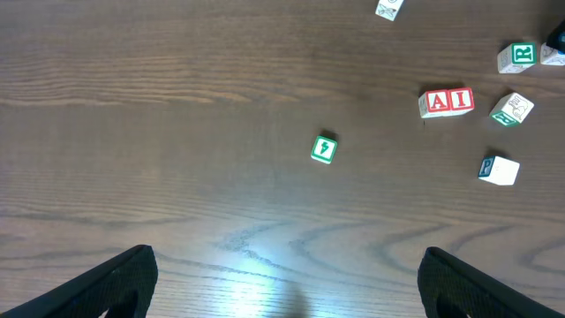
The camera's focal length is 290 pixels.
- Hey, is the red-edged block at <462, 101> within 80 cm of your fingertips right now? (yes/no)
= Yes
